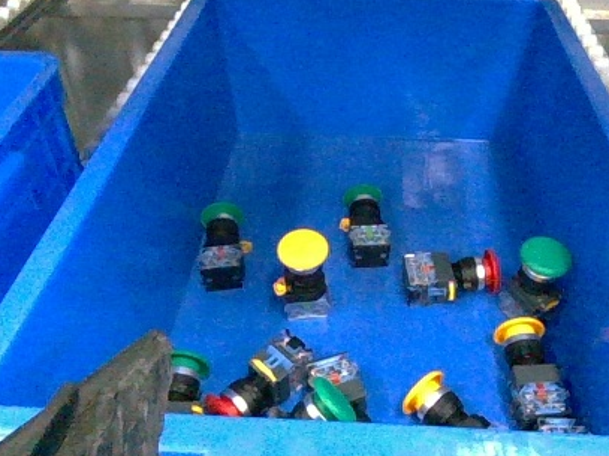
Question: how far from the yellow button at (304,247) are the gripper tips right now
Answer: 386 millimeters

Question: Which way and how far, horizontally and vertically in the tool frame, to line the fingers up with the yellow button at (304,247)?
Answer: left: 49 millimeters, down: 190 millimeters

